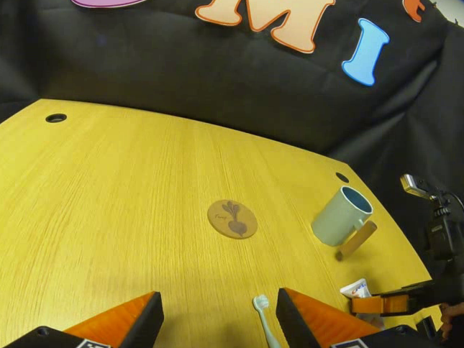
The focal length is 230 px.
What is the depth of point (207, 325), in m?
0.213
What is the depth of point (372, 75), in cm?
55.8
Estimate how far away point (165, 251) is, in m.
0.275
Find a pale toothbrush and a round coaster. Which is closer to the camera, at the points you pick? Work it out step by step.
Pale toothbrush: at (262, 303), depth ≈ 25.1 cm
Round coaster: at (233, 220), depth ≈ 36.1 cm
Comparison: 25.1 < 36.1
Closer to the camera: pale toothbrush
